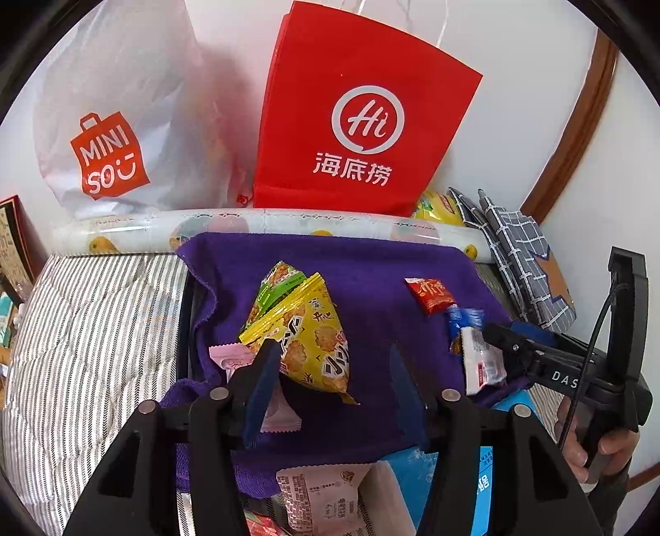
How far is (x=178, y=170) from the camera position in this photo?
19.8 cm

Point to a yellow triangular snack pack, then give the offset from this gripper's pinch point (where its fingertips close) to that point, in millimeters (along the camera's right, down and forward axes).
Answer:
[309, 342], offset (-14, 0, 11)

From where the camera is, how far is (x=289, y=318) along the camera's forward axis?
0.16 m

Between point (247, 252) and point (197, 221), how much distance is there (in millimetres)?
60

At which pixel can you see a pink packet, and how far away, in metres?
(231, 359), 0.157 metres

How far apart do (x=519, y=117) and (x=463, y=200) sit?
0.24 metres

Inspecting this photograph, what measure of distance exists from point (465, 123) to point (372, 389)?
0.46 m

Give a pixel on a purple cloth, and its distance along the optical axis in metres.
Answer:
[371,264], 0.285 metres

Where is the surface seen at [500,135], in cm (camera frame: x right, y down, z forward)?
(33.6, -29.7, 37.3)

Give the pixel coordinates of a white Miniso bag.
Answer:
(111, 124)

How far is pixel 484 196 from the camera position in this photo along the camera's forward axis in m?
0.36

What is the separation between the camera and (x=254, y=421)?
7.4cm

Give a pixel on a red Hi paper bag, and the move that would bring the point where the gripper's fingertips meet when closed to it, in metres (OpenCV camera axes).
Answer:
(355, 116), offset (0.022, -0.210, 0.099)

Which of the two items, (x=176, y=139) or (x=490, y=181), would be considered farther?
(x=490, y=181)

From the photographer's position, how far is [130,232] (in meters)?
0.19

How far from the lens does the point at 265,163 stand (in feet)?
0.83

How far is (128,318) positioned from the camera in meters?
0.17

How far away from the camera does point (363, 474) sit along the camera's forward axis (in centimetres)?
11.8

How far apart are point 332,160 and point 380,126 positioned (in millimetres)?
68

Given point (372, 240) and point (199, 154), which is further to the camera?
point (372, 240)

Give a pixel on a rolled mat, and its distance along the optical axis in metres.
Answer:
[264, 223], 0.239 metres

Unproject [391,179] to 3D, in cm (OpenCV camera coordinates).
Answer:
(7.1, -12.7, 29.7)

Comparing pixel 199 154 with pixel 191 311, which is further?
pixel 199 154
